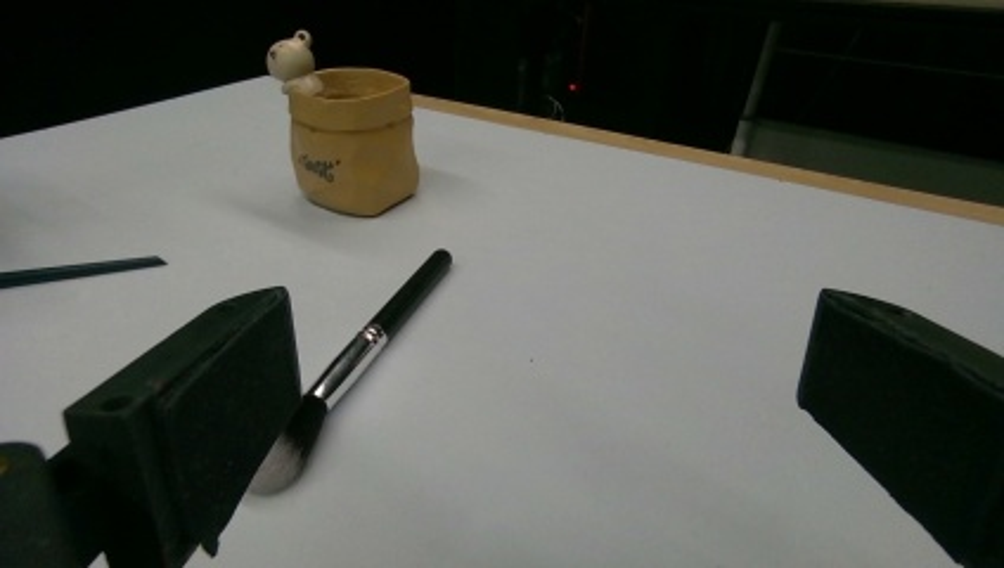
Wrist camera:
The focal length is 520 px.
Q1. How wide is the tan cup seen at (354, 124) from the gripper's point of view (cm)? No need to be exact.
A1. ~8 centimetres

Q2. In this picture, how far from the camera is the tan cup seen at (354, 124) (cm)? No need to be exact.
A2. ~30 centimetres

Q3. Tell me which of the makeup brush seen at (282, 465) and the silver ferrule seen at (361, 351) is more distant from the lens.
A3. the silver ferrule

